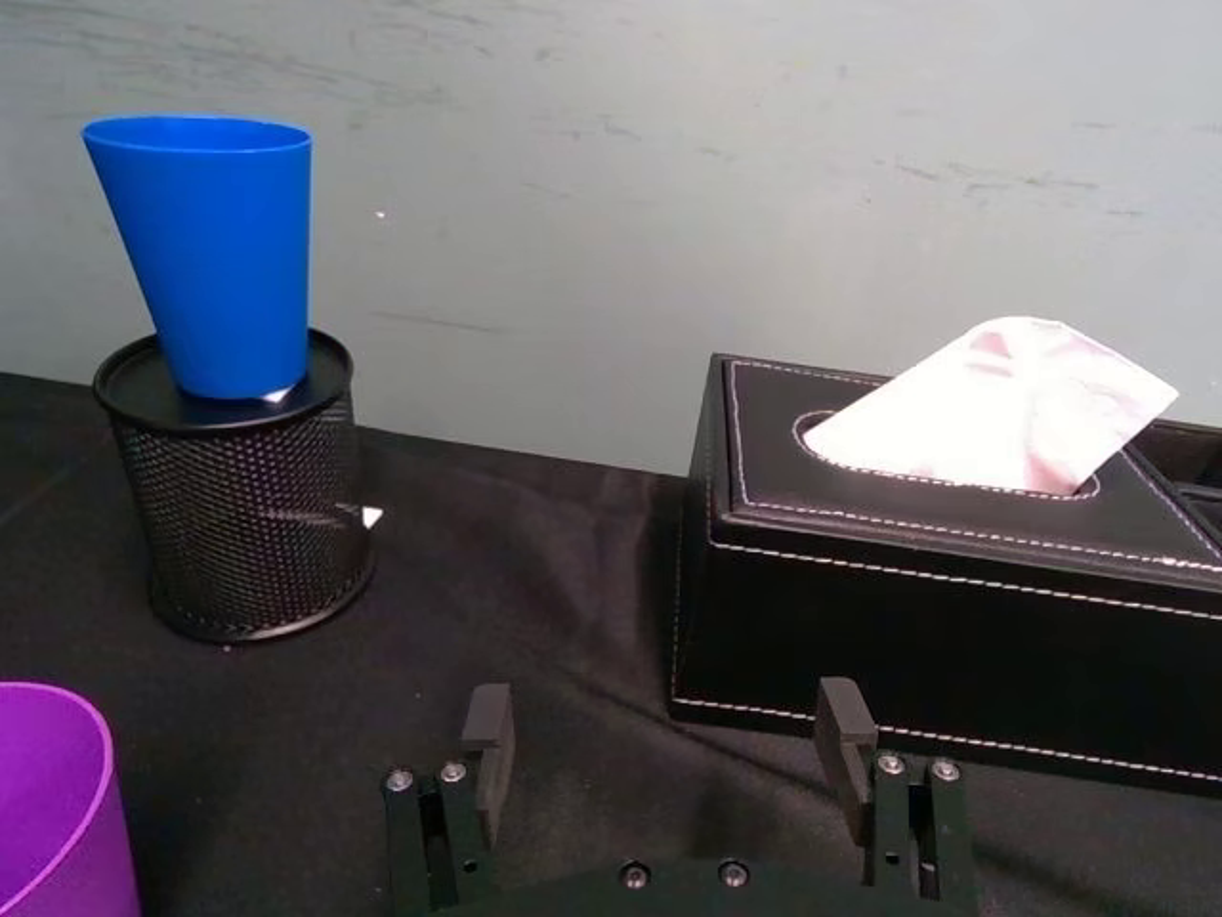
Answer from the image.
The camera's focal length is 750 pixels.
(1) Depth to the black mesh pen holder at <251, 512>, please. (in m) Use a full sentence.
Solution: From the lens, the black mesh pen holder at <251, 512> is about 0.260 metres away.
